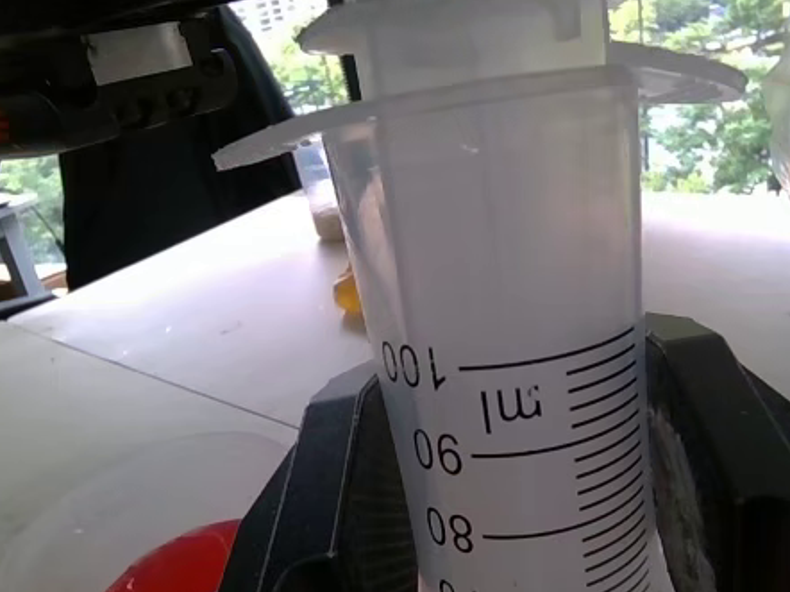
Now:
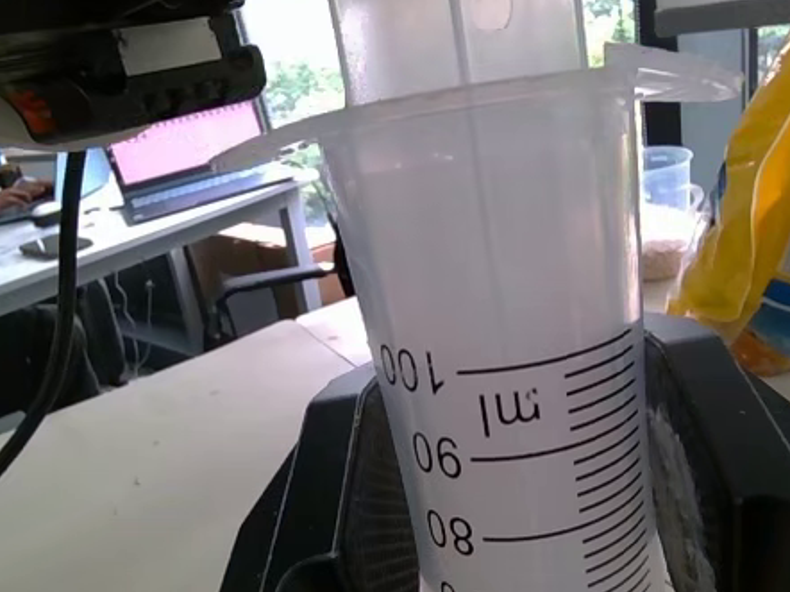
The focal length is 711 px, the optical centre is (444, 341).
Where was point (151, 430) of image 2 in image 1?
out of view
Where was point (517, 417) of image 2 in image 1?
moved
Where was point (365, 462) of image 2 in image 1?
on the gripper
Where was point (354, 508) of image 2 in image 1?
on the gripper
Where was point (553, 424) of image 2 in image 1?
moved
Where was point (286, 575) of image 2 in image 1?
on the gripper
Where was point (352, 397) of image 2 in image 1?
on the gripper
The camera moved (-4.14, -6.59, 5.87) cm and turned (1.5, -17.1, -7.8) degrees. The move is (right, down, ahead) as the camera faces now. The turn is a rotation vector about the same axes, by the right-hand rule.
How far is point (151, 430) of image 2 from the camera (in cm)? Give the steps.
Same point in image 1: out of view, so can't triangulate
Depth ≈ 42.9 cm
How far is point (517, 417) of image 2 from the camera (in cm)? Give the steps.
Same point in image 1: it moved, so can't triangulate
Depth ≈ 7.5 cm
